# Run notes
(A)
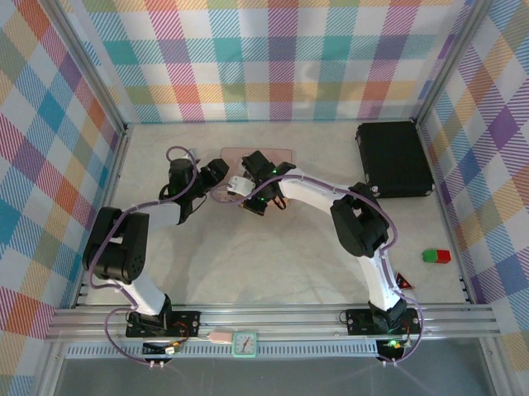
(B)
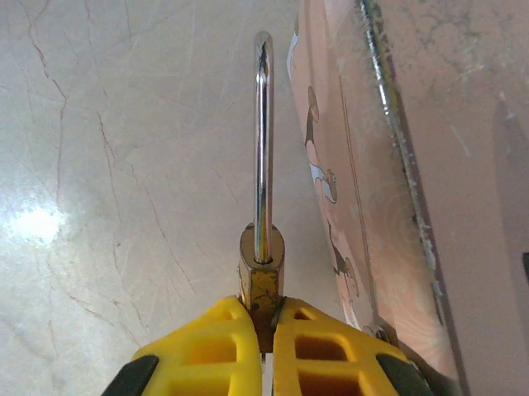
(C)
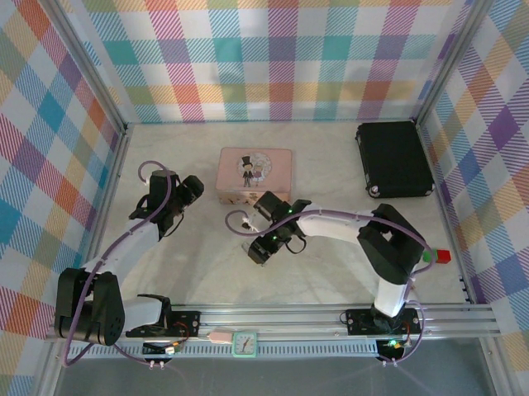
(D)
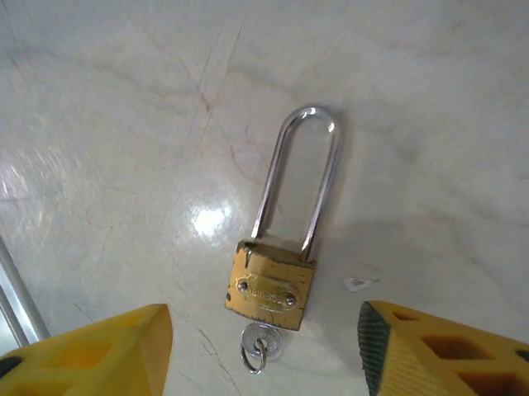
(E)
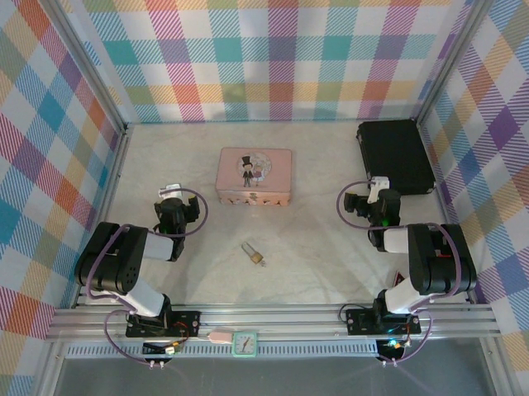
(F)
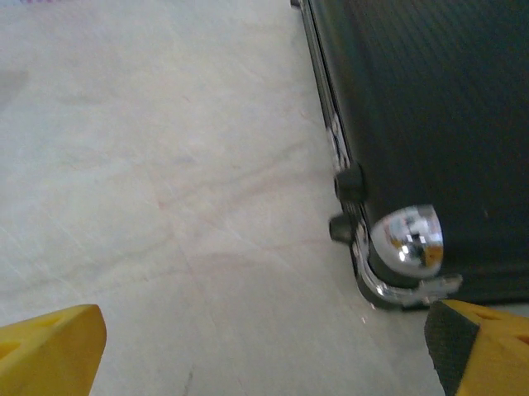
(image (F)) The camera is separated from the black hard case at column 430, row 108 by 11.3 cm.
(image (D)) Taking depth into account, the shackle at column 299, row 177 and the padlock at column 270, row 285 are 4.0 cm apart.
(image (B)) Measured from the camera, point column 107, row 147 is 14.3 cm away.
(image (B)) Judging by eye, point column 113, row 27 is 14.5 cm from the camera.
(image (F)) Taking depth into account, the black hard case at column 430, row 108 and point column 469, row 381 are 8.4 cm apart.
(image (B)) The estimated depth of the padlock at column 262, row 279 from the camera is 8.3 cm.
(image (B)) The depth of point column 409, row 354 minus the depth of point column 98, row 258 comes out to -7.4 cm.
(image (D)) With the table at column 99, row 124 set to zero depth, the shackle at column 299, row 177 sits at -3.2 cm.
